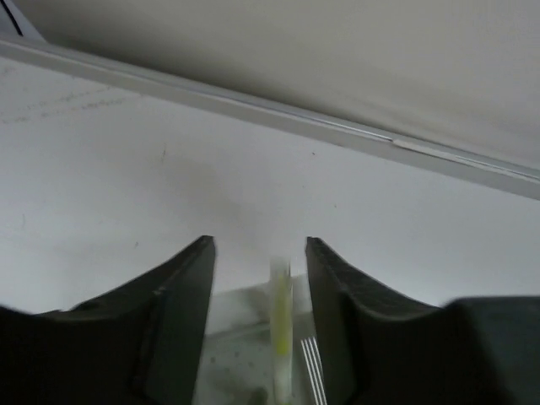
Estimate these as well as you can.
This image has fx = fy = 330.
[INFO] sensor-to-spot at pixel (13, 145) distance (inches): 12
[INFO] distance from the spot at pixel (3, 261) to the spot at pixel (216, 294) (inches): 7
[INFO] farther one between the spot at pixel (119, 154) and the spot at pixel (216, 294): spot at pixel (119, 154)
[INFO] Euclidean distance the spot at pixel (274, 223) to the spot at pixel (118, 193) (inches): 6
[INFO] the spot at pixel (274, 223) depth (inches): 12
